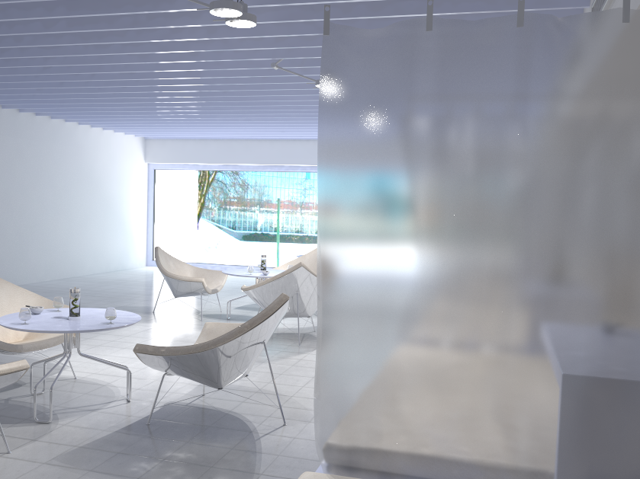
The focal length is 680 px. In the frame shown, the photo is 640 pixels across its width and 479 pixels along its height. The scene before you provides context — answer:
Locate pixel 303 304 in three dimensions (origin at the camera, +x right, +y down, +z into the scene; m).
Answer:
(-0.16, 0.61, 6.27)

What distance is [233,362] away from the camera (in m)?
3.71

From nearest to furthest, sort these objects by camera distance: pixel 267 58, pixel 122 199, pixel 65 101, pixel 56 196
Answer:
pixel 267 58 → pixel 65 101 → pixel 56 196 → pixel 122 199

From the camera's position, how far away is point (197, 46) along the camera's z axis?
533 cm

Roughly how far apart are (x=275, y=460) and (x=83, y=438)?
1.04 meters

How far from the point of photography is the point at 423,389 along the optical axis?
2192mm

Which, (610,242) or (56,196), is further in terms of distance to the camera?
(56,196)

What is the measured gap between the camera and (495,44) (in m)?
2.13

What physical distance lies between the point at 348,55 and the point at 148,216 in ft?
37.2

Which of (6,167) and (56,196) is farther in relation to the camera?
(56,196)

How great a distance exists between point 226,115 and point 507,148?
766 cm

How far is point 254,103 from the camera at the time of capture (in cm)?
818

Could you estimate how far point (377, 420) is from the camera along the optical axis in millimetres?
2250

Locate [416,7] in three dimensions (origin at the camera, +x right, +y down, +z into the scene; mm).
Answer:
(589, -1424, 4199)

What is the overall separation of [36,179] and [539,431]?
9.25 meters

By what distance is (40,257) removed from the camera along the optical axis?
1000 cm

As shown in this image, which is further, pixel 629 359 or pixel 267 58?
pixel 267 58

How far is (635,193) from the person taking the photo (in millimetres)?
2034

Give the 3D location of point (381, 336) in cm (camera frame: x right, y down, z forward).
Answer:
(21, 32, 225)

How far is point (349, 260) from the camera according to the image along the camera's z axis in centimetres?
227

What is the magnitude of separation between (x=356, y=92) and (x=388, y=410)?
105cm

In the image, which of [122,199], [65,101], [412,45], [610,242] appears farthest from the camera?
[122,199]

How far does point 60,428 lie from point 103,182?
334 inches
